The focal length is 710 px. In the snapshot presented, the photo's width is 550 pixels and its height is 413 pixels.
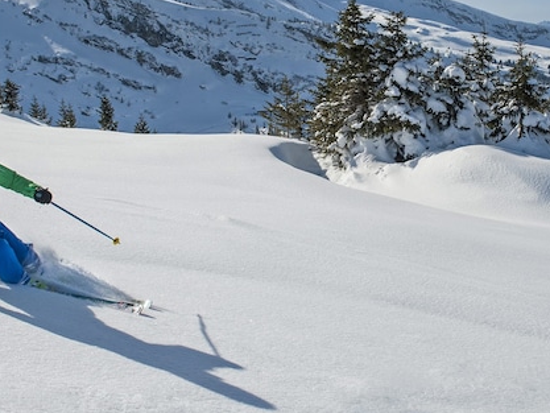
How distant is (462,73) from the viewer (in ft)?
80.7

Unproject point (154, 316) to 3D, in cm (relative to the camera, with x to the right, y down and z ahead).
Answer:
(-91, 87, 593)

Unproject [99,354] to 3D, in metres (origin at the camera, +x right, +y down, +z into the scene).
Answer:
(-1.11, 0.96, 4.91)

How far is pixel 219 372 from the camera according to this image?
4.80 m

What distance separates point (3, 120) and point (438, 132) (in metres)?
12.2

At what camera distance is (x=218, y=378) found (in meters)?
4.70

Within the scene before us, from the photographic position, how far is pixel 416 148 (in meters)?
21.4

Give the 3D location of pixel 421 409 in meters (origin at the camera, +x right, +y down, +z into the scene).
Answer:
(0.94, 1.27, 4.42)

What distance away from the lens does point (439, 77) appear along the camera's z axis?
22.9 metres

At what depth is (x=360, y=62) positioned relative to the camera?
25579 millimetres

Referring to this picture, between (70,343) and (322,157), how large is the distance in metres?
18.6

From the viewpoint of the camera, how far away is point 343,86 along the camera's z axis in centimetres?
2573

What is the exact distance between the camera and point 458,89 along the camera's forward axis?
22.7 m

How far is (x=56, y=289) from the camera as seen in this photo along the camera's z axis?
249 inches
